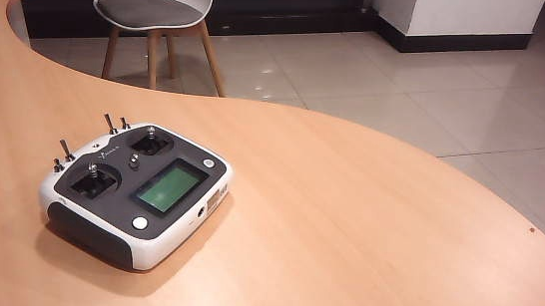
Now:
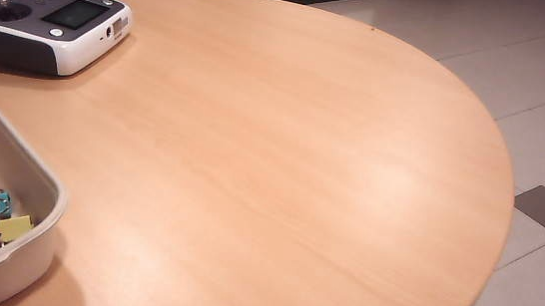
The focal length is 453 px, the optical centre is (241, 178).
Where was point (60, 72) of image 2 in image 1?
[136, 268]
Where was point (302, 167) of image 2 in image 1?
out of view
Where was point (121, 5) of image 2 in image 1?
[223, 167]
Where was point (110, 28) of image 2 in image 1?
[203, 207]
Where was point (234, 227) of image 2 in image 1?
out of view
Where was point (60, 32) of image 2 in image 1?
[144, 222]
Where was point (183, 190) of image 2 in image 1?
out of view
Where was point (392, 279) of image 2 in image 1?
out of view
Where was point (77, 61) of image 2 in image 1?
[157, 256]
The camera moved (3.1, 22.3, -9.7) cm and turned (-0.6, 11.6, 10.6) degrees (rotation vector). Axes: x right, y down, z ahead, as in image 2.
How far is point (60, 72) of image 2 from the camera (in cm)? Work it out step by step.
Match in image 1: (136, 268)
Lens distortion: small
Without the rotation = (136, 268) rotated by (0.6, -11.6, -10.6) degrees = (54, 297)
Disparity in y = 297 - 72 = 225 px
Pixels from centre = 297 - 178 = 119 px
Depth = (focal length * move down - pixels from centre * move ahead) / disparity = (453 * 22.3 - 119 * (-9.7)) / 225 = (10101.9 - (-1154.3)) / 225 = 11256.2 / 225 = 50.0 cm
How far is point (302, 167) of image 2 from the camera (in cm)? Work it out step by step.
Match in image 1: out of view, so can't triangulate
Depth by eye: about 39.0 cm
